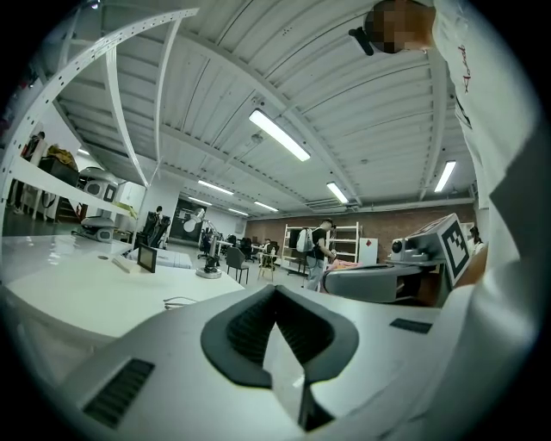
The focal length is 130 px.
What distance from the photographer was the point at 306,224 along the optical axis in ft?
15.908

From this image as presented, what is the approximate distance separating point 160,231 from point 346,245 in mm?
4928

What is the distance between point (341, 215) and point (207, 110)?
15.885 ft

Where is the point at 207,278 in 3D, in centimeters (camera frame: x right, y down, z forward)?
(-35.6, 32.1, 60.8)

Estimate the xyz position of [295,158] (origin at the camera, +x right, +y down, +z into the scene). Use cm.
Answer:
(47.1, -132.0, 268.0)

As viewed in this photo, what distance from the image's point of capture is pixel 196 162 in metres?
3.234

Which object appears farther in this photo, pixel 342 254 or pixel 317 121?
pixel 342 254

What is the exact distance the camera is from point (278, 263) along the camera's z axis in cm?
502.4

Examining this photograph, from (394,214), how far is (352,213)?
143.4cm

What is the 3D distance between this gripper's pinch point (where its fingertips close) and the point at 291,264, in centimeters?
496.5

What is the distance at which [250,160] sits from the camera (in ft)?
9.802

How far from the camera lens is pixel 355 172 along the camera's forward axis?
2707 mm

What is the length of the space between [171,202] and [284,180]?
13.710ft

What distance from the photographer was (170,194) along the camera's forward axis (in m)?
4.065

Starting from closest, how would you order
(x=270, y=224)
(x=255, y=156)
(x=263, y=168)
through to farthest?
(x=255, y=156) → (x=263, y=168) → (x=270, y=224)

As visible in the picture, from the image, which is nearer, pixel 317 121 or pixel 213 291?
pixel 213 291

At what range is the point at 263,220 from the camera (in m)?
5.470

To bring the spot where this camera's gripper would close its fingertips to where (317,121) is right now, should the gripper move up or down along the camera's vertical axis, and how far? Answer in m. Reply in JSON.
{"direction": "up", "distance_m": 1.555}

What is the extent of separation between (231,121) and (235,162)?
112.5 cm

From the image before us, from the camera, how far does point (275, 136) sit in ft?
5.615

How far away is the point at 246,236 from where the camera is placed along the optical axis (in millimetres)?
5455

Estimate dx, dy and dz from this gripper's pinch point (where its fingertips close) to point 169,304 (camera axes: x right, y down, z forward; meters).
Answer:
(-0.323, 0.206, 0.173)

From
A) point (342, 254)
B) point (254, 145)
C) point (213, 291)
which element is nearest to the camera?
point (213, 291)

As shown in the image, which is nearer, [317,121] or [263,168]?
[317,121]

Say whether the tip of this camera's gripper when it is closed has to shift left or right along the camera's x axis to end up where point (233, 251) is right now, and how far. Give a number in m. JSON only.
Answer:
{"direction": "left", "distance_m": 0.813}

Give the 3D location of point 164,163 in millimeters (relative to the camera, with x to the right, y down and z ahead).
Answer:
(-3543, -1783, 3290)

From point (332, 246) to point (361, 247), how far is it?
98.1 centimetres
